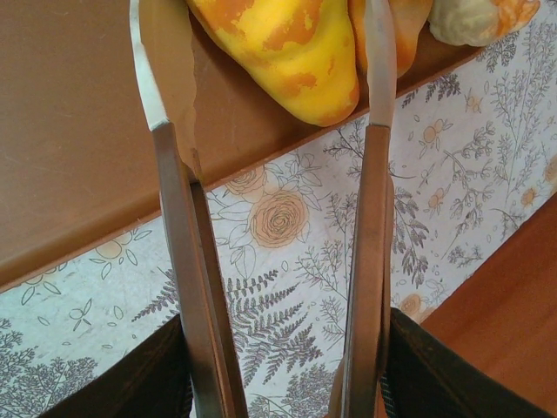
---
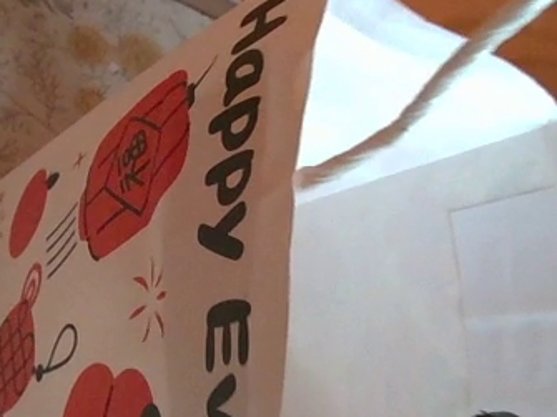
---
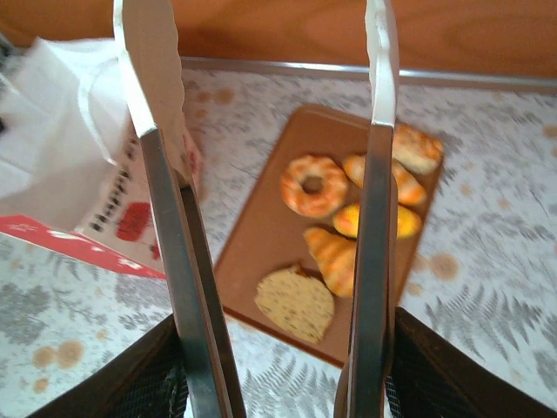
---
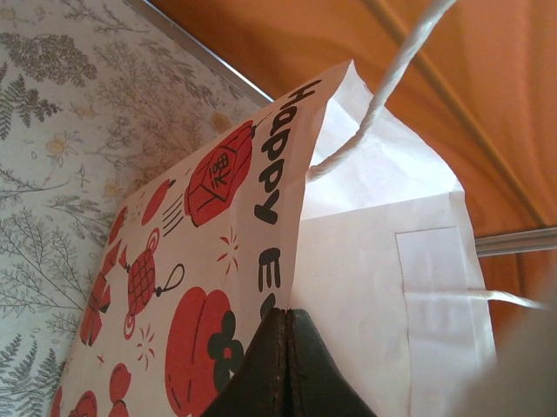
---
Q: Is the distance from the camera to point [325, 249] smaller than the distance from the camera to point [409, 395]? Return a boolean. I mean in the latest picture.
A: false
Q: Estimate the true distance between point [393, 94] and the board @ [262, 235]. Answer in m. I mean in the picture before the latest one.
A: 0.441 m
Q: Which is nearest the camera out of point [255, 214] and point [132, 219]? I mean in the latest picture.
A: point [255, 214]
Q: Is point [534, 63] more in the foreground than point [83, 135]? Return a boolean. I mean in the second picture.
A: false
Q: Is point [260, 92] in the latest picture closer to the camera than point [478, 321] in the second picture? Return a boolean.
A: false
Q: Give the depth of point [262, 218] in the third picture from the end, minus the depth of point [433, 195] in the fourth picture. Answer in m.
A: -0.088 m
